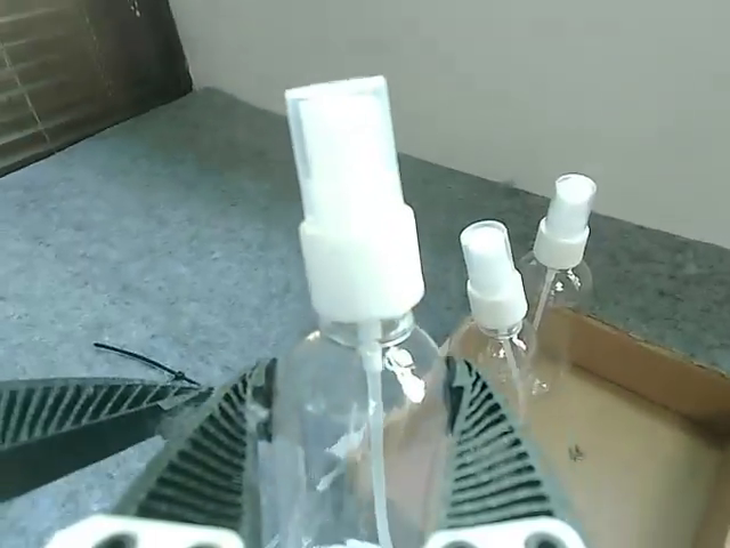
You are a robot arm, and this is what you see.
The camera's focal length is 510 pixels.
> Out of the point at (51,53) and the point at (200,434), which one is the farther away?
point at (51,53)
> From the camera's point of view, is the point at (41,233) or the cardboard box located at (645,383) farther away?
point at (41,233)
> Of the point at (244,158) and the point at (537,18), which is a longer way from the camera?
point at (244,158)
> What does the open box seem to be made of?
Brown cardboard.
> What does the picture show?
A gripper with black ribbed fingers is around a clear spray bottle with a white top, with two similar bottles behind it.
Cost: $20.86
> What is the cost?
The cost is $20.86.
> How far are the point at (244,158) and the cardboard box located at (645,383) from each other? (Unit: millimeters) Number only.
424
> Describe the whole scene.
A clear spray bottle with a white nozzle stands between ribbed black gripper fingers in the foreground. Two similar bottles are behind it, next to a shallow brown box on a mottled grey-blue surface. A pale wall is in the background, with something dark and slatted at the upper left.
